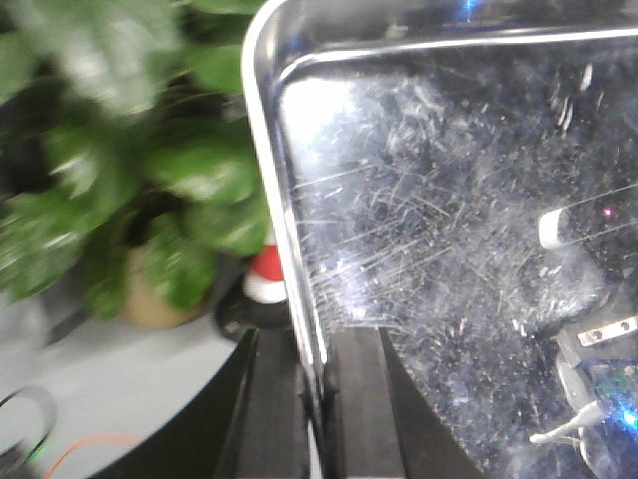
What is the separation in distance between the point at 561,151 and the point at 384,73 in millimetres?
73

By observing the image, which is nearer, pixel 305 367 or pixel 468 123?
pixel 305 367

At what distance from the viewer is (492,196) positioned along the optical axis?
17.1 cm

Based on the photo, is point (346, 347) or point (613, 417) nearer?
point (346, 347)

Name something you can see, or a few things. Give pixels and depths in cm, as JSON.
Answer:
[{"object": "silver tray", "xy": [449, 200], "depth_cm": 16.7}]

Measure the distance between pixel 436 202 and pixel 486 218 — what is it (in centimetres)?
2.0

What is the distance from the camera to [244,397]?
3.45 inches

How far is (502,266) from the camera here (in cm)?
17.3

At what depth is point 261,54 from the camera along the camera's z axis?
0.446 feet

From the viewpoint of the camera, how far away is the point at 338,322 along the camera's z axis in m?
0.161

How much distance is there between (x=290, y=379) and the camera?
0.093 meters

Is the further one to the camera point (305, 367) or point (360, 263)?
point (360, 263)

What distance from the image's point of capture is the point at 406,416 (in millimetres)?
82

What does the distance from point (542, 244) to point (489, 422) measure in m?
0.065

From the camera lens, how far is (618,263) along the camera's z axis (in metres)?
0.197

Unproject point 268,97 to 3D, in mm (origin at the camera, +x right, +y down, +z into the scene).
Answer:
(-12, -38, 155)

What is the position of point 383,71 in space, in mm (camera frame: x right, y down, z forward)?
(25, -48, 161)

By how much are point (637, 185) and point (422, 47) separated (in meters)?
0.099
